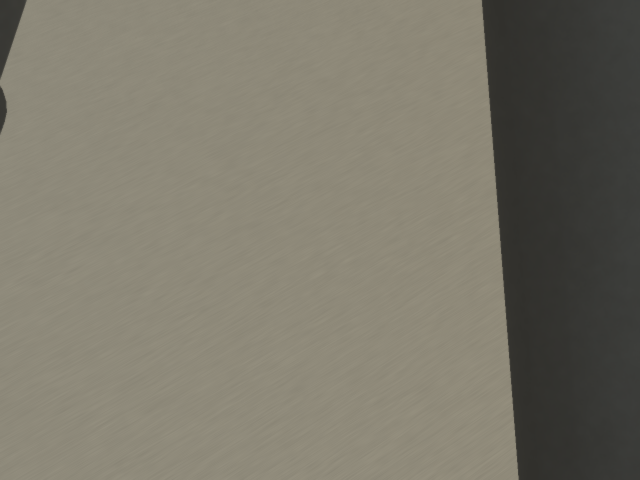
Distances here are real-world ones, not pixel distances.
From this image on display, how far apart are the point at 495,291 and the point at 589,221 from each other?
88.0cm

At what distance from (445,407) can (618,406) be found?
2.382 ft

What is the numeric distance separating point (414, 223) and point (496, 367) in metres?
0.215

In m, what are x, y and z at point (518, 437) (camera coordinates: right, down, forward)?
(0.055, 0.055, 0.712)

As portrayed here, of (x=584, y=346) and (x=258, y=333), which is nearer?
(x=584, y=346)

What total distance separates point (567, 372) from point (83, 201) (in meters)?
1.038

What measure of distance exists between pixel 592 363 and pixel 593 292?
0.067 ft

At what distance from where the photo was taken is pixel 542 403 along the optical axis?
0.693 m

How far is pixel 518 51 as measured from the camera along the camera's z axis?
660 millimetres

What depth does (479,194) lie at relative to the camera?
5.527 feet

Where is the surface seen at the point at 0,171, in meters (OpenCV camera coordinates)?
(-0.219, -0.047, 1.749)

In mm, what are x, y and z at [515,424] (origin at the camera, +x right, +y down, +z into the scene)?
(55, 52, 712)

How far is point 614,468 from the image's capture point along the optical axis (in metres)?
0.688

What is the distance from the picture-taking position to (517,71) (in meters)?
0.662

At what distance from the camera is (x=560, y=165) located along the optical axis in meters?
0.662

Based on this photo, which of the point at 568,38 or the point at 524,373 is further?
the point at 524,373

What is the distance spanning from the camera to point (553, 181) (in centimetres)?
66.5

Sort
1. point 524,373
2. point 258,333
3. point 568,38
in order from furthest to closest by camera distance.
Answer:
1. point 258,333
2. point 524,373
3. point 568,38

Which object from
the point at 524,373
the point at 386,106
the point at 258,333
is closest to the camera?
the point at 524,373

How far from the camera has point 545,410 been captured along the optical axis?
2.275 ft

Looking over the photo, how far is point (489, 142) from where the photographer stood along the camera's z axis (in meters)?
1.770

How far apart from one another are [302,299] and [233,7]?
1.870 ft
